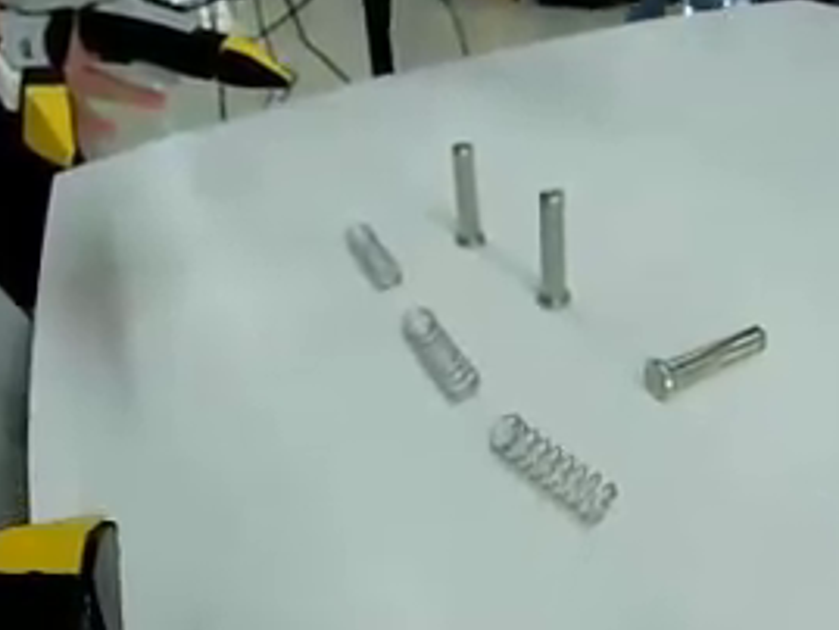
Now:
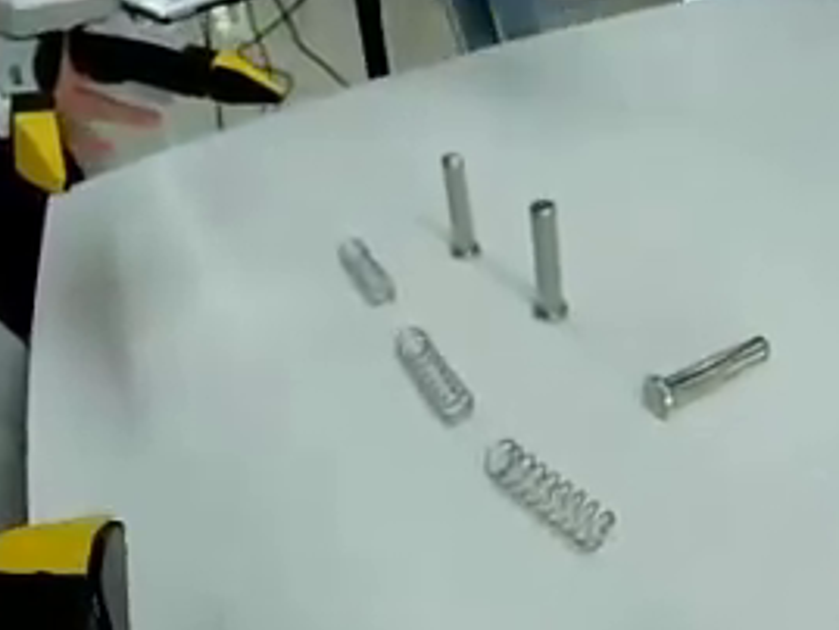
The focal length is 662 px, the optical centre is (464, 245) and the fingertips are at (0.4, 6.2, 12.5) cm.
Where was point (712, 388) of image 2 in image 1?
[710, 373]
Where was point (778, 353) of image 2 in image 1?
[773, 345]
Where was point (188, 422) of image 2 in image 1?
[187, 400]
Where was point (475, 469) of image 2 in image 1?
[479, 444]
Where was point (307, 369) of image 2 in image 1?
[312, 348]
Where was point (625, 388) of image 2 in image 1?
[625, 371]
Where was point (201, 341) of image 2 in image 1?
[203, 321]
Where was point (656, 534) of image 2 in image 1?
[656, 511]
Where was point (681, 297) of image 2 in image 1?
[681, 292]
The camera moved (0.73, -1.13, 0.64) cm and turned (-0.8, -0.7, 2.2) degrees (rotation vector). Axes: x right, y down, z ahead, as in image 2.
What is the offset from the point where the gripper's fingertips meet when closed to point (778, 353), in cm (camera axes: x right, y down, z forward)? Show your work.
Match in image 1: (773, 345)
Lens distortion: significant, but it mostly cancels in the depth
With the camera's turn undone = (773, 345) rotated by (0.8, 0.7, -2.2) degrees = (786, 324)
Shift in y = 324 − 353 = -29 px
Pixels from centre = 324 − 245 = 79 px
Depth = (focal length × move down − pixels from centre × move ahead) ÷ shift = (662 × (-1.13) − 79 × 0.64) ÷ (-29) = (-748.06 − 50.56) ÷ (-29) = -798.62 ÷ (-29) = 27.5 cm
Right of the camera ≈ 14.2 cm
Down from the camera ≈ 5.0 cm
Offset = (right, down, depth) − fingertips = (14.2, 5.0, 27.5) − (0.4, 6.2, 12.5) = (13.8, -1.2, 15.0) cm
Would the fingertips close on that exact spot? no
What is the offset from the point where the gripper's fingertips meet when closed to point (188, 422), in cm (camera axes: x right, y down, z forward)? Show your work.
Match in image 1: (187, 400)
Lens distortion: too large to triangulate
Estimated depth ≈ 27.8 cm
Right of the camera ≈ -12.7 cm
Down from the camera ≈ 8.2 cm
Offset = (right, down, depth) − fingertips = (-12.7, 8.2, 27.8) − (0.4, 6.2, 12.5) = (-13.1, 2.0, 15.3) cm
Would the fingertips close on that exact spot? no
